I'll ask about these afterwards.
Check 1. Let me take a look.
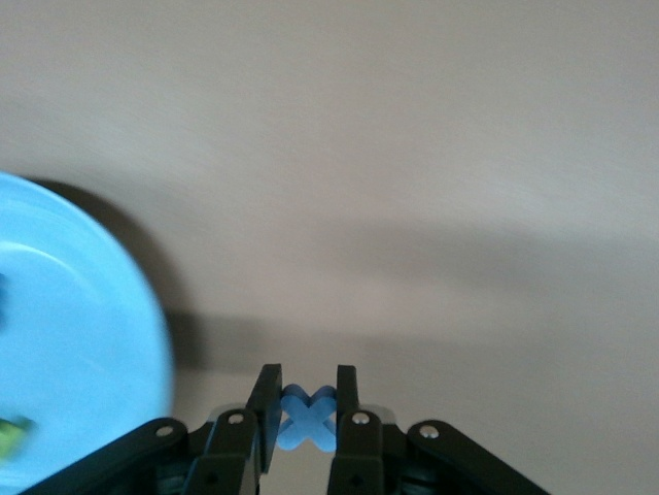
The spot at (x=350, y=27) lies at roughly 8.3 inches from the camera.
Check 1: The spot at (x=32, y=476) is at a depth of 9.1 inches.
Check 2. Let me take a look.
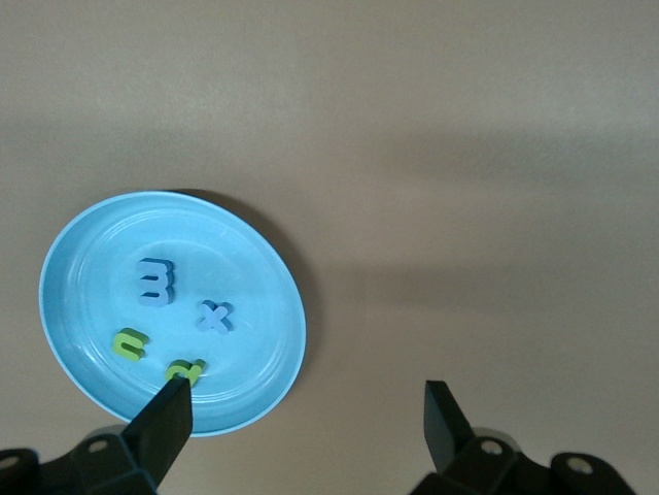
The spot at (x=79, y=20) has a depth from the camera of 10.2 inches.
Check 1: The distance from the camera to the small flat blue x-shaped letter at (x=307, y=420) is 5.9 inches.
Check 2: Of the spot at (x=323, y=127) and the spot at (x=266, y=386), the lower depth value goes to the spot at (x=323, y=127).
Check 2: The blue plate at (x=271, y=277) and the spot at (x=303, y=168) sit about 3.3 inches from each other.
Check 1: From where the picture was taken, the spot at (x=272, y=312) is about 9.0 inches away.
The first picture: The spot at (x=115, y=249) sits 7.7 inches from the camera.
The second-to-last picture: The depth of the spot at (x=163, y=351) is 8.1 inches.
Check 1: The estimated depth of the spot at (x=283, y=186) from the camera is 8.7 inches.
